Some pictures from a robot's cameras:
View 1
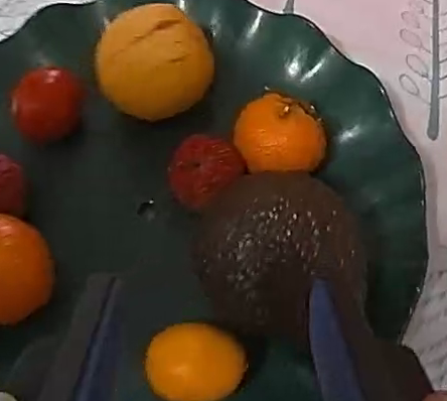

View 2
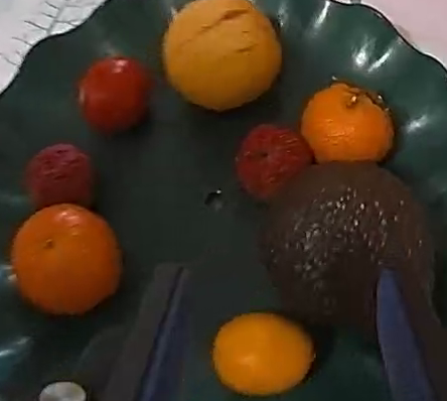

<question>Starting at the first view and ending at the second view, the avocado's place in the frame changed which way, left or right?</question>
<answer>Right</answer>
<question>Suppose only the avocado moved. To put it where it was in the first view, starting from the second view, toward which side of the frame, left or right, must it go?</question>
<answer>Left</answer>
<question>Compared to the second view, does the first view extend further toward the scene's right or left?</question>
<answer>Right</answer>
